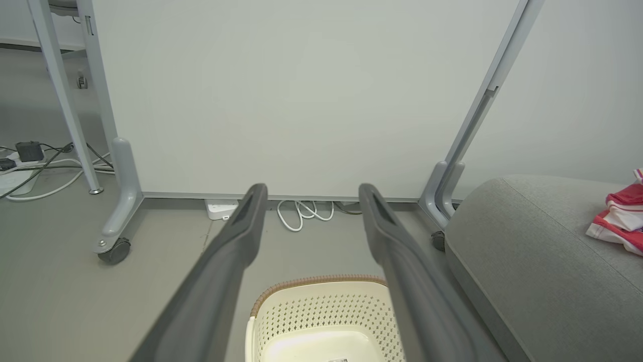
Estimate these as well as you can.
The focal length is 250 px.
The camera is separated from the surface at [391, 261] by 0.069 m.
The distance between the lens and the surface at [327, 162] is 0.749 m.
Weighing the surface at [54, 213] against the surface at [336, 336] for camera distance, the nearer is the surface at [336, 336].
